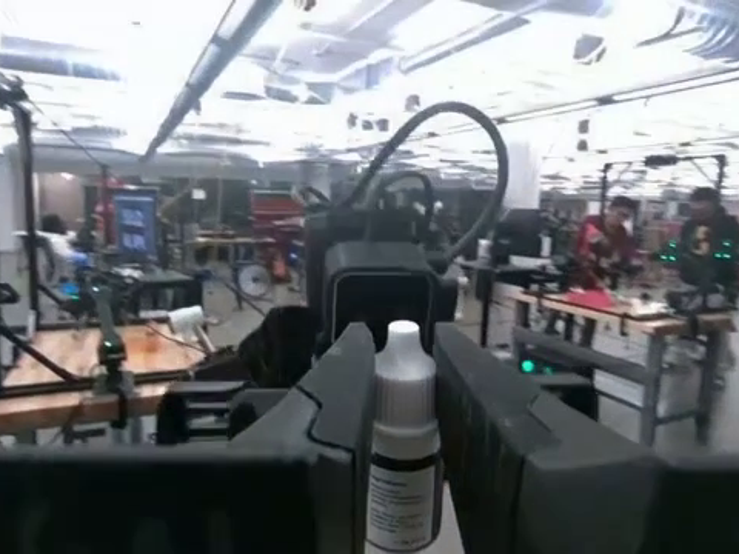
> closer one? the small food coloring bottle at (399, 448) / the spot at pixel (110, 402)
The small food coloring bottle at (399, 448).
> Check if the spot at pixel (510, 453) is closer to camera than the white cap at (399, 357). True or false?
True.
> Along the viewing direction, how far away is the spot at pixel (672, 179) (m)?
4.55 metres.
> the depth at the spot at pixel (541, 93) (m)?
4.84 metres.
